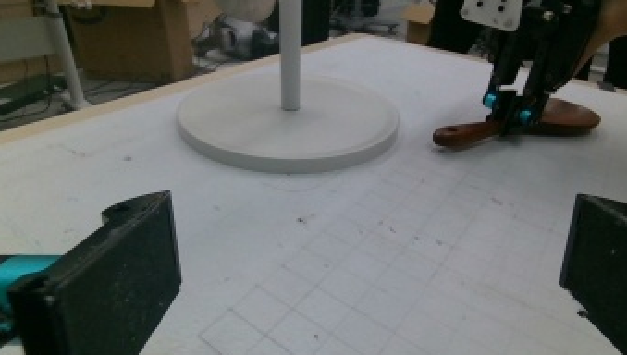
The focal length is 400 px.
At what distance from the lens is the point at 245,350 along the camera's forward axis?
181 millimetres

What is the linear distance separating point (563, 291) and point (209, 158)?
25.9 centimetres

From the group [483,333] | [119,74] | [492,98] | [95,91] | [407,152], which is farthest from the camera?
[119,74]

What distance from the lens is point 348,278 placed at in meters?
0.220

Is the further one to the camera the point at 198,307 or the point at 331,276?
the point at 331,276

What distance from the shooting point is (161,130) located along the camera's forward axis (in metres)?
0.364

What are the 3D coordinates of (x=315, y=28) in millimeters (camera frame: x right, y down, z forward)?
(9, -543, 1476)

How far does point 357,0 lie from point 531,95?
12.233 feet

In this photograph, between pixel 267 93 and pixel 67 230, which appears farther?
pixel 267 93

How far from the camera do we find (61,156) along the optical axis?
0.320 m

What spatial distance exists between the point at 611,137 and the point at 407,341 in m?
0.356

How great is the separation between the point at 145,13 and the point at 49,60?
0.563m

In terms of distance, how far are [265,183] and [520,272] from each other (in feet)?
0.585

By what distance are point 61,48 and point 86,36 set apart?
52.4cm

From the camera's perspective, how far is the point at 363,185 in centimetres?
30.1

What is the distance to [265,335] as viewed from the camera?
0.615 ft

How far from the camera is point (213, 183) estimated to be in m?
0.295

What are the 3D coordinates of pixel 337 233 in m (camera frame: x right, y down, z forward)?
(0.015, 0.036, 0.253)

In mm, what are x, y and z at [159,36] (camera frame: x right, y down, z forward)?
(-776, -717, 2076)

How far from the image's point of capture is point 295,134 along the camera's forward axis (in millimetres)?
345

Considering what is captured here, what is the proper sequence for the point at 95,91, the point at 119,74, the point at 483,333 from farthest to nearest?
the point at 119,74 → the point at 95,91 → the point at 483,333

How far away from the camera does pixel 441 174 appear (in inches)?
12.58

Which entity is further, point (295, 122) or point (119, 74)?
point (119, 74)
